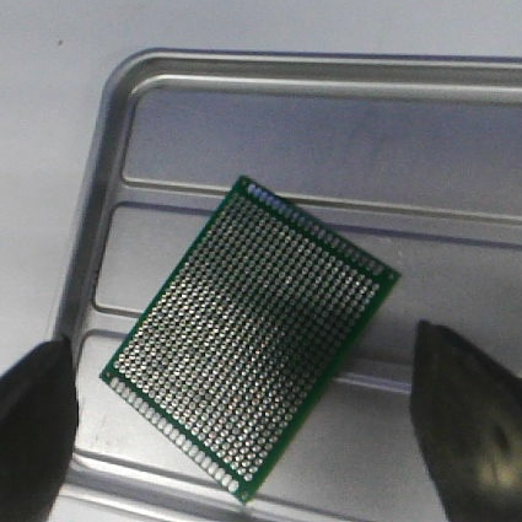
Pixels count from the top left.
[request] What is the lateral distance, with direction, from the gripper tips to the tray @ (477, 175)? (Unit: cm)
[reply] right: 7.4
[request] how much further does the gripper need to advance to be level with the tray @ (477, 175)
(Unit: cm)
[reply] 8.1
